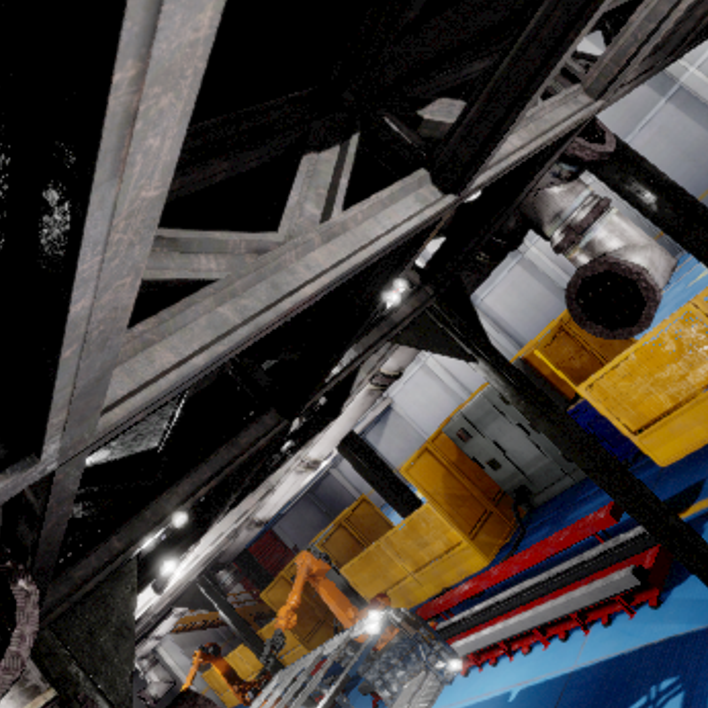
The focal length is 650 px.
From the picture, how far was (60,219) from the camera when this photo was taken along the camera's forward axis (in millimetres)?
962

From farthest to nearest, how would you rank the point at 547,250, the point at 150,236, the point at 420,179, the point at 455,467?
the point at 547,250, the point at 455,467, the point at 420,179, the point at 150,236

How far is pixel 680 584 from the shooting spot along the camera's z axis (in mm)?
6599

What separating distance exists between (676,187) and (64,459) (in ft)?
29.3

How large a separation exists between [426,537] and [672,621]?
690cm

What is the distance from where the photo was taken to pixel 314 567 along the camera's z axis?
9863mm

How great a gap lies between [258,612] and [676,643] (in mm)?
33045

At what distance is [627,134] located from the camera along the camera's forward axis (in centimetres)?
2289

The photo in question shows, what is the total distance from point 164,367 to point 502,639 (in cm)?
759

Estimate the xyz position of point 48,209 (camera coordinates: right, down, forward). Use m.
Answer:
(-0.48, -0.22, 0.97)

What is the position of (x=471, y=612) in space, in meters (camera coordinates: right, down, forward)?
(1.56, 3.55, 9.37)

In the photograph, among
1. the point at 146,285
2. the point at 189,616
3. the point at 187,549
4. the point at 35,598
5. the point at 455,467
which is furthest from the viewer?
the point at 189,616

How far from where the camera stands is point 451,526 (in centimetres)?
1229

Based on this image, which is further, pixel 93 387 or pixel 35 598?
pixel 35 598

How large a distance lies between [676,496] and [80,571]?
723cm

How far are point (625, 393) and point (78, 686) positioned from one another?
789 centimetres

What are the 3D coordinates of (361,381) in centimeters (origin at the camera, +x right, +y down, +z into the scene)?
(4, 27, 670)

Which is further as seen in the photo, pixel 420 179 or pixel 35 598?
pixel 420 179

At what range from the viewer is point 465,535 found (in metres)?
12.3

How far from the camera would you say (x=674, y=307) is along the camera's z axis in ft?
57.6

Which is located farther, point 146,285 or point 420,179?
point 420,179

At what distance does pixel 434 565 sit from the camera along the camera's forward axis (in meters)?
13.1

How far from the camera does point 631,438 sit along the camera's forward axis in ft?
30.7
